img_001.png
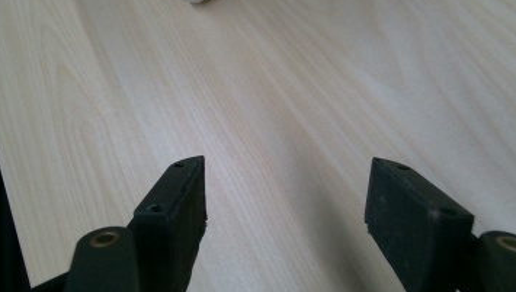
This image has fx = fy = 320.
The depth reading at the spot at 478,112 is 147 millimetres.
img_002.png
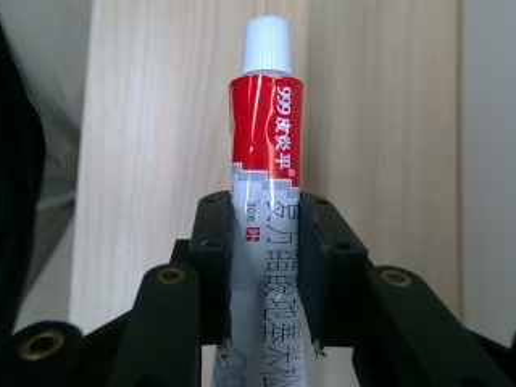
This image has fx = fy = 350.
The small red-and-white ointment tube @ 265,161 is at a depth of 80 millimetres.
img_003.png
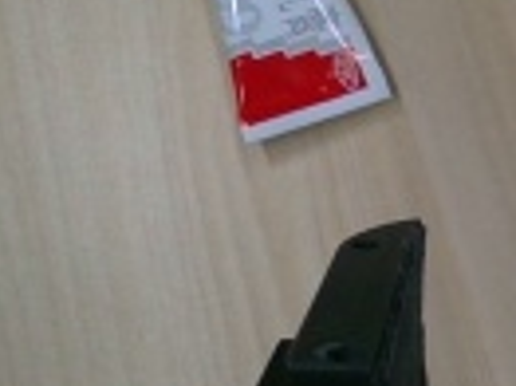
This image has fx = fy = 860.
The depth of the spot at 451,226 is 188 millimetres.
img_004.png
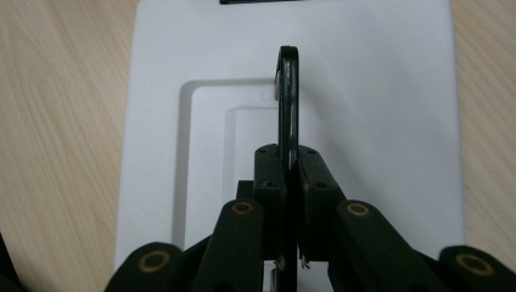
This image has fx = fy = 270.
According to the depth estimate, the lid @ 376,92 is 160 millimetres from the camera.
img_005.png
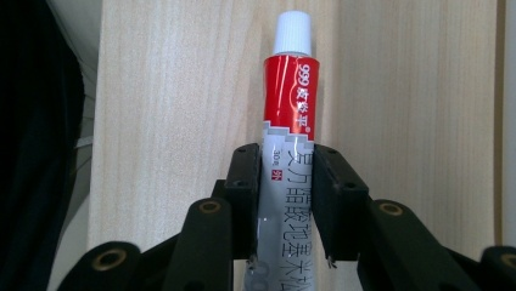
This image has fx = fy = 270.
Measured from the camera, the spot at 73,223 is 195 millimetres away.
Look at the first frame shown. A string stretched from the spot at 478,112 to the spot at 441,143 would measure 22 millimetres.
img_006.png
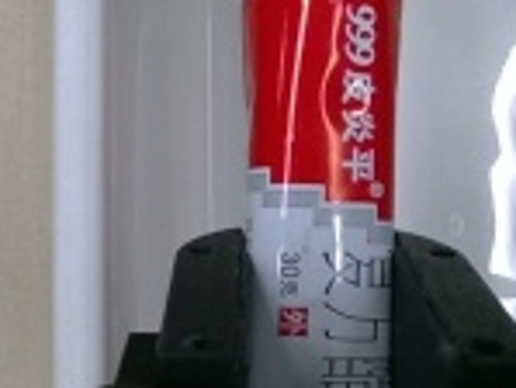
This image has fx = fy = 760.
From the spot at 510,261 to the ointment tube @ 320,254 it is 175 millimetres.
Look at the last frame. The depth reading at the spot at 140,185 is 235 millimetres.
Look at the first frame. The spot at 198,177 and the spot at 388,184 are 55 millimetres apart.
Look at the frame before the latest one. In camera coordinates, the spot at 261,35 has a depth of 115 millimetres.
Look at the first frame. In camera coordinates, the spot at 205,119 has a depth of 182 millimetres.
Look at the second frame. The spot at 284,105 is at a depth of 80 millimetres.
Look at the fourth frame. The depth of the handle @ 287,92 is 90 millimetres.
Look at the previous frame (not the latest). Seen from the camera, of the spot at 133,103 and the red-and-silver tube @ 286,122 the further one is the spot at 133,103.
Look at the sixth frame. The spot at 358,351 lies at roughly 81 millimetres from the camera.
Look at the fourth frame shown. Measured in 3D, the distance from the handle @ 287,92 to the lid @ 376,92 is 95 millimetres.
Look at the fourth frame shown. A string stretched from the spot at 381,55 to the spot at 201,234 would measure 155 millimetres.
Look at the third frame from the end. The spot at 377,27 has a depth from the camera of 164 millimetres.
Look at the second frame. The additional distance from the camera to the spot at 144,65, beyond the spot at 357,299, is 92 millimetres.
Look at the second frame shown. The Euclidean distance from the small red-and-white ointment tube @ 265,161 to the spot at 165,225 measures 89 millimetres.
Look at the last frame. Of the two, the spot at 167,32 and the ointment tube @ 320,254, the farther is the spot at 167,32.
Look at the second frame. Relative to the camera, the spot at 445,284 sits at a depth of 159 millimetres.
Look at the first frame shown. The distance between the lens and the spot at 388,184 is 90 millimetres.
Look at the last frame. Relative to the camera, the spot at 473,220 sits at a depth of 239 millimetres.
